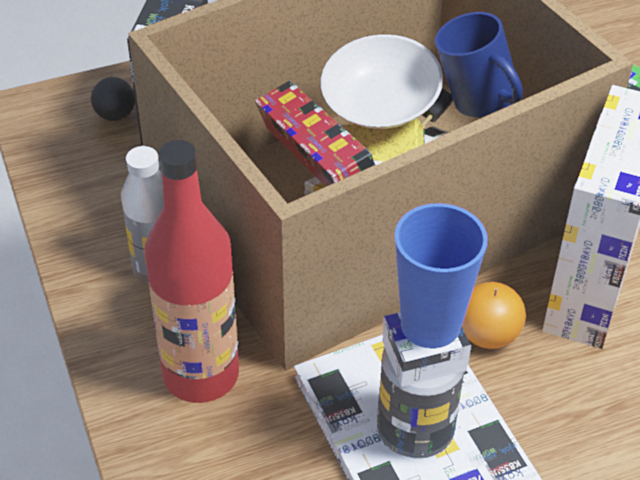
Input: how far away is the bottle located at 191,285 from the camera in this shot
Roughly is fine. Don't use digits.
Output: one hundred nine centimetres
Input: how far away is the cup located at 435,289 from the camera in this shot
Roughly is fine. Don't use digits.
Output: ninety-nine centimetres
Input: how far away is the box located at 599,226 from the camera in this shot
Roughly is fine. Don't use digits.
Output: one hundred fifteen centimetres
Input: how far away is the mug located at 480,70 from the camera in this shot
Roughly is fine. Don't use digits.
Output: one hundred twenty-five centimetres
Input: how far away is the spot at pixel 148,311 from the camera in this shot
Roughly is fine. Don't use digits.
Output: one hundred thirty centimetres
Input: how far away is the spot at pixel 360,469 from the camera in this shot
Roughly is fine. Don't use digits.
Output: one hundred fifteen centimetres
Input: The spot at pixel 89,57 vs the spot at pixel 543,218, which is nearer the lens?
Output: the spot at pixel 543,218
